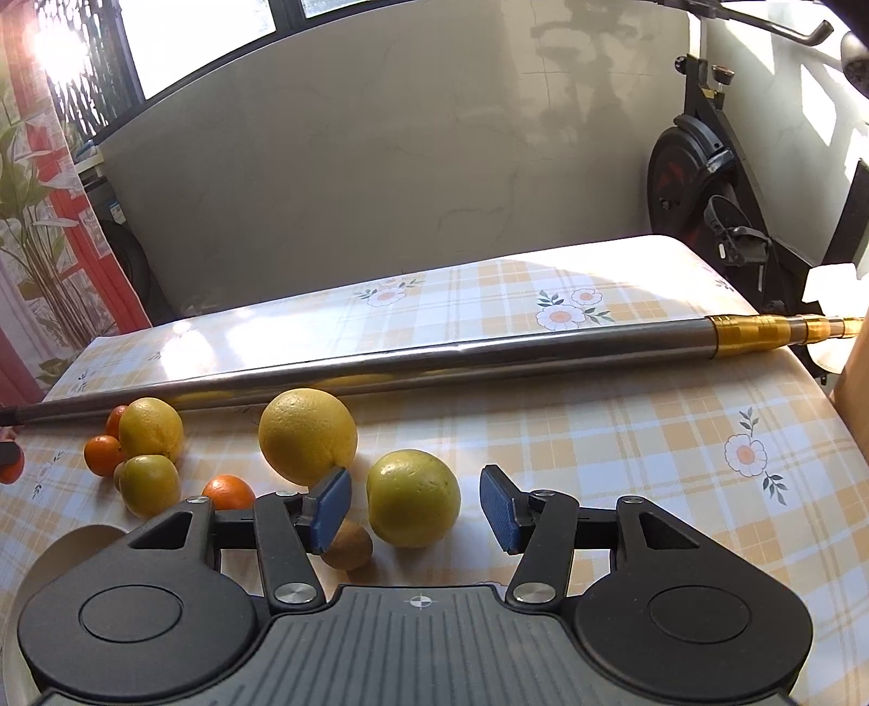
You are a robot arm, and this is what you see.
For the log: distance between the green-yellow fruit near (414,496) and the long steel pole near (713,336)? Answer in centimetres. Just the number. 22.1
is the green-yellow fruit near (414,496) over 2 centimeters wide yes
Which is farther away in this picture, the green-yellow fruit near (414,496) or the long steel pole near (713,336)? long steel pole
